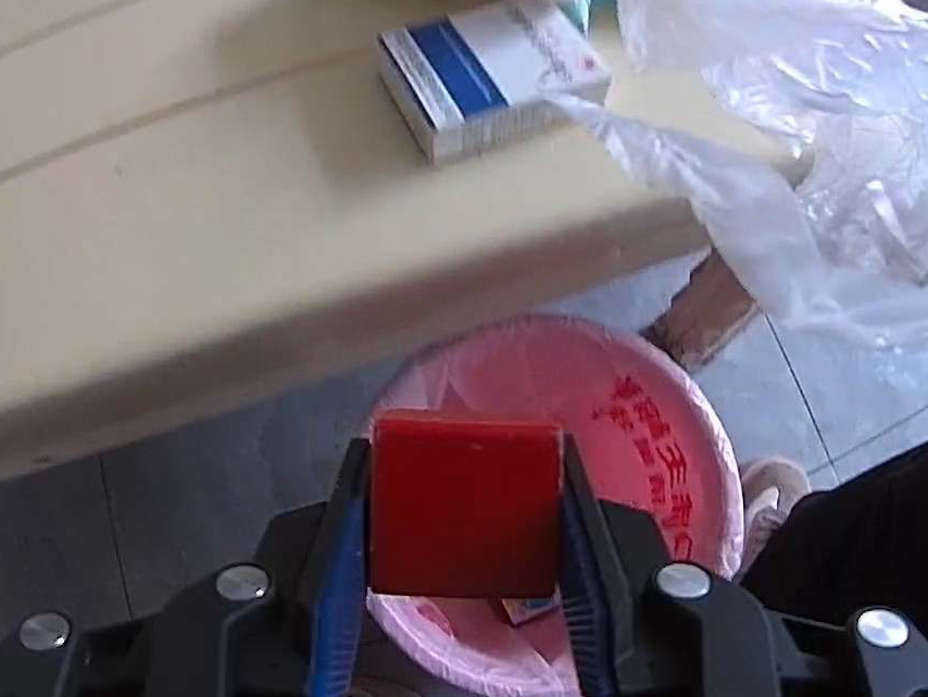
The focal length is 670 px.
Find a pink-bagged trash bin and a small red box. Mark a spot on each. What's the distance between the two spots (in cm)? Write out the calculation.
Pink-bagged trash bin: pixel (649, 437), depth ~ 50.4 cm
Small red box: pixel (462, 496), depth ~ 10.3 cm
Difference in the image plane ~ 16.5 cm
Depth difference = 50.4 - 10.3 = 40.1 cm
Straight-line distance = sqrt(difference in the image plane**2 + depth difference**2) = sqrt(16.5**2 + 40.1**2) = 43.4 cm
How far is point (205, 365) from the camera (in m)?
0.246
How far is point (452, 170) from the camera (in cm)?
27.5
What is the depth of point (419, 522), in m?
0.102
